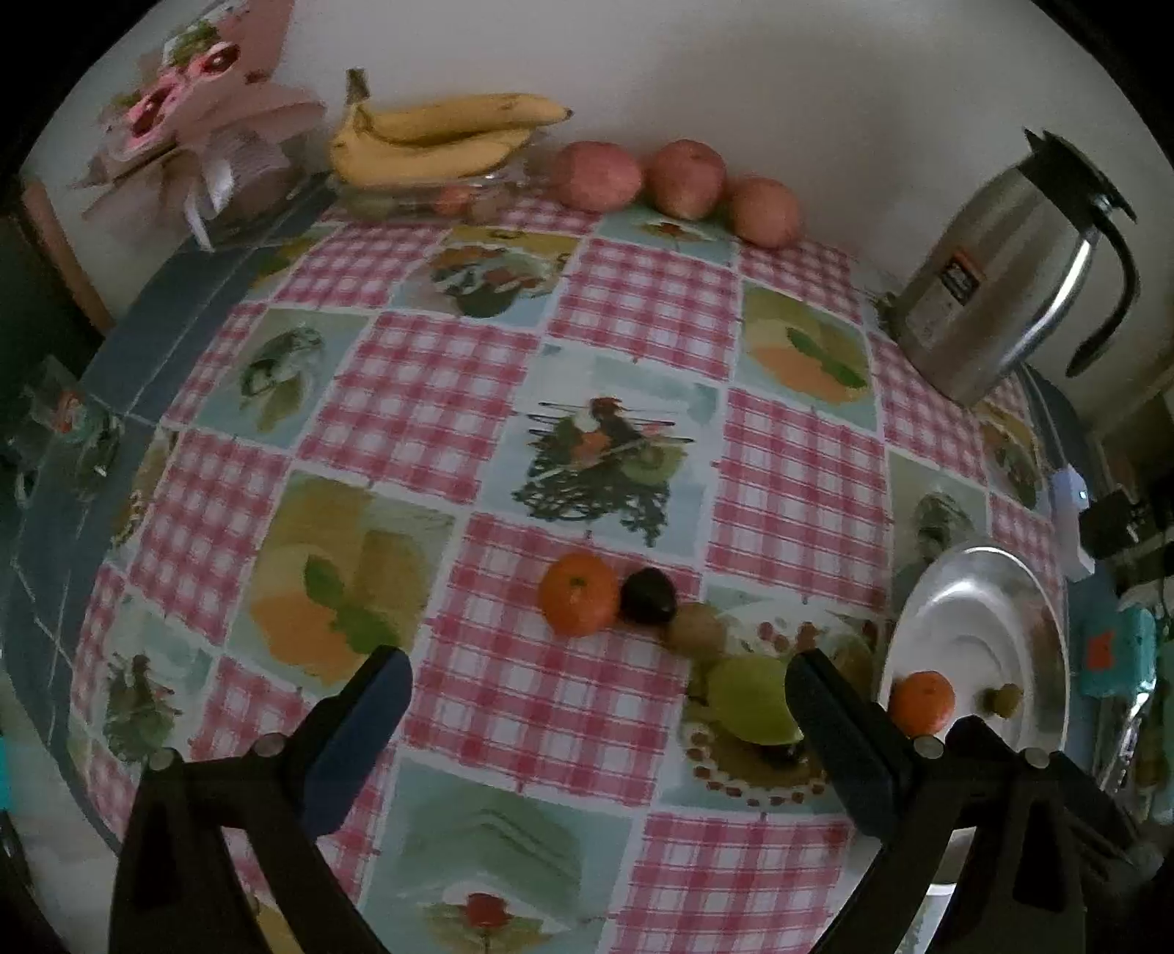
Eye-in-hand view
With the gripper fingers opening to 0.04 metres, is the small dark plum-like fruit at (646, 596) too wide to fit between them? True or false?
False.
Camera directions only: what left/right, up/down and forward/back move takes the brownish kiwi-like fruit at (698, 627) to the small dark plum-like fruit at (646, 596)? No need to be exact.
Left 0.02 metres, up 0.01 metres and forward 0.00 metres.
